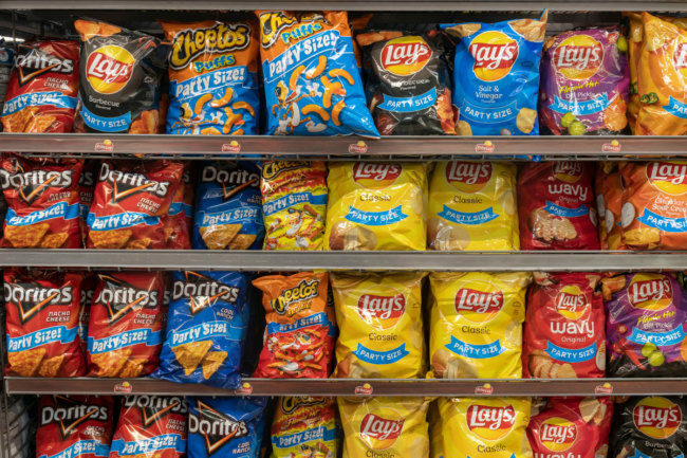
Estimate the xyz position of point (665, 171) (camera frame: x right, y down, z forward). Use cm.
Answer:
(109, -19, 166)

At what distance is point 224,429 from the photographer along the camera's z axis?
1.74m

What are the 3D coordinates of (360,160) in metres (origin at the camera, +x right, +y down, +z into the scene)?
(0.06, -0.24, 1.68)

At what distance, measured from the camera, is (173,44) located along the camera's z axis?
168 cm

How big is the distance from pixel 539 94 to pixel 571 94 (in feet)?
0.36

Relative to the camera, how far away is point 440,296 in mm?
1733

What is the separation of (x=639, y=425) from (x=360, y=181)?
1352 millimetres

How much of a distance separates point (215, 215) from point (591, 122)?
135cm

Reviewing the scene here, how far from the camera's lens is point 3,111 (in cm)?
173

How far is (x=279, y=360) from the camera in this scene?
171cm

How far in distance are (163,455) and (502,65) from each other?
178cm

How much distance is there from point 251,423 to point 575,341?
1.19 metres

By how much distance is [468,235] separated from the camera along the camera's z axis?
175 centimetres

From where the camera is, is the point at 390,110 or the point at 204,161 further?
the point at 204,161

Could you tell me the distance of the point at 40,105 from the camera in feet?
5.55

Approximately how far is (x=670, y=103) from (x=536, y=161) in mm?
440

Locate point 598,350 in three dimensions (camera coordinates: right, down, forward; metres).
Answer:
(0.90, 0.43, 1.72)

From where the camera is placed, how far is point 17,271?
5.63 ft

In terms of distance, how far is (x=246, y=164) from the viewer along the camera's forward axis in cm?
188

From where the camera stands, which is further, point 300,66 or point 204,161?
point 204,161
